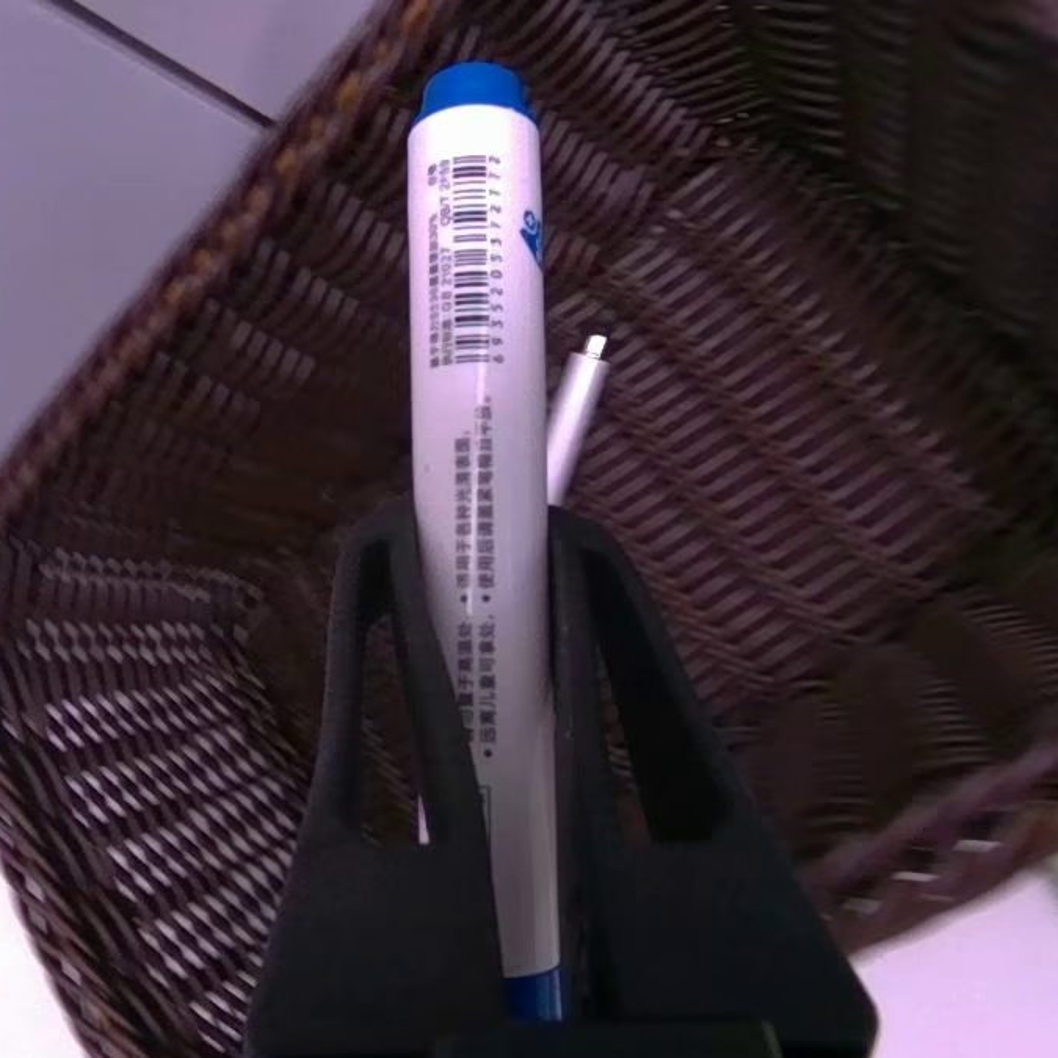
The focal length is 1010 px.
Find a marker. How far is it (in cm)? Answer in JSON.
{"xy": [478, 392], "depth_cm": 11.3}
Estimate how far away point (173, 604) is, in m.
0.331
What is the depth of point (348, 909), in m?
0.078
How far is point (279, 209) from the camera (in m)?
0.226
